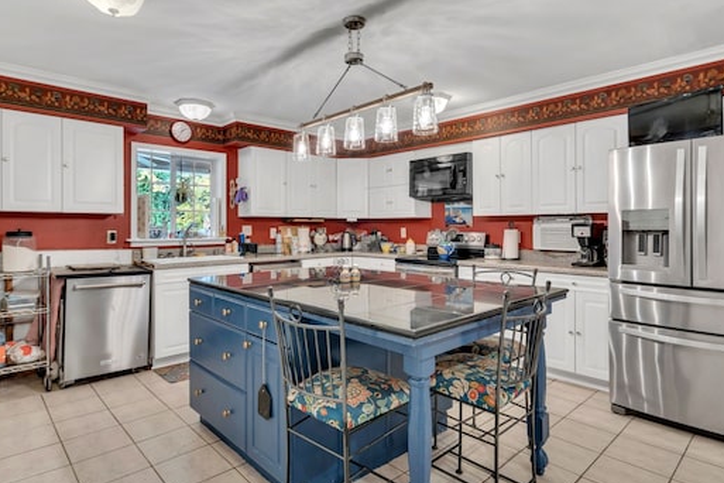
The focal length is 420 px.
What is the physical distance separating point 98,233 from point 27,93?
4.39ft

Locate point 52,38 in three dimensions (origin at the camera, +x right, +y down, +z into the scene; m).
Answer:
(-2.13, -1.40, 2.79)

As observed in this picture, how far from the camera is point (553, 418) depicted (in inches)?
116

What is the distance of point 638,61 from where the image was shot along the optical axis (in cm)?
329

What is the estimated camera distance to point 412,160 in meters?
5.19

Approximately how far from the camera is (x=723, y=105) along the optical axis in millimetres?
3048

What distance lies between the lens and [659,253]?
2875 mm

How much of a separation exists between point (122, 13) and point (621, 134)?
12.1 ft

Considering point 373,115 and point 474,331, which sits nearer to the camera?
point 474,331

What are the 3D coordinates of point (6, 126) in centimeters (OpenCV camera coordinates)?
(-289, -94, 330)

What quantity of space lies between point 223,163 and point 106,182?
4.65ft

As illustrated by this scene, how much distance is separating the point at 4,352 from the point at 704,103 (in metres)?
5.41

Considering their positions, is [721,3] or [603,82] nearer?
[721,3]

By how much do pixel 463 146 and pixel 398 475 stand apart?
3.48 m

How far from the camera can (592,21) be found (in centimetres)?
266

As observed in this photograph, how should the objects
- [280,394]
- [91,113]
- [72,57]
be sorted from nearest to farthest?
[280,394] < [72,57] < [91,113]

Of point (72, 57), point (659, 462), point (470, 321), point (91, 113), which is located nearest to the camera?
point (470, 321)

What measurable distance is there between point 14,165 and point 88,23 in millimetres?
1552

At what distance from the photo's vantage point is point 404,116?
4.76m

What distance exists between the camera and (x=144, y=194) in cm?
438

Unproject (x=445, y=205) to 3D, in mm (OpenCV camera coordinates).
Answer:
(1002, -442, 5122)

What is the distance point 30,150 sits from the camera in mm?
3418

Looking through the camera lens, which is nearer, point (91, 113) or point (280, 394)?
point (280, 394)
